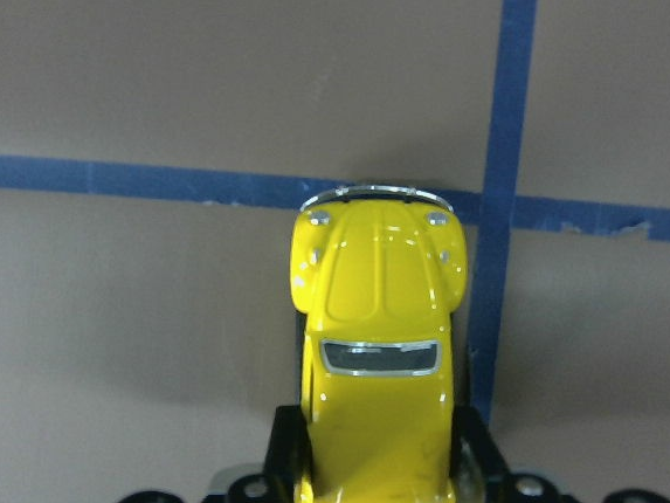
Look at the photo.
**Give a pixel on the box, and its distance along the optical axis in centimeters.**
can't see any box

**At which pixel can you see the yellow beetle car, and how far away, in centimeters?**
x=379, y=346, 13.0 cm

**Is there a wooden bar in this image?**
nope

